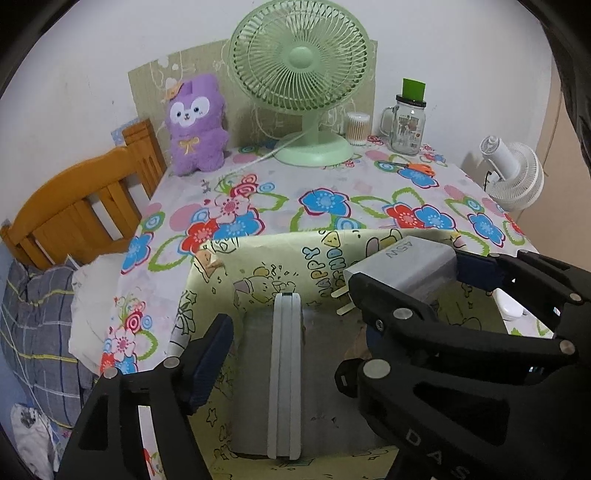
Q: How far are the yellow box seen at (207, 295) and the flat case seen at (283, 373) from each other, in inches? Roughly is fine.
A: About 3 in
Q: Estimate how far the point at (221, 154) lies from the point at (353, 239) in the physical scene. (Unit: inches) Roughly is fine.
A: About 16 in
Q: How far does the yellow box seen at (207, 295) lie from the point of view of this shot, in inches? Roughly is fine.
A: About 5 in
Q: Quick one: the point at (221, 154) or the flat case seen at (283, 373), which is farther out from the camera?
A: The point at (221, 154)
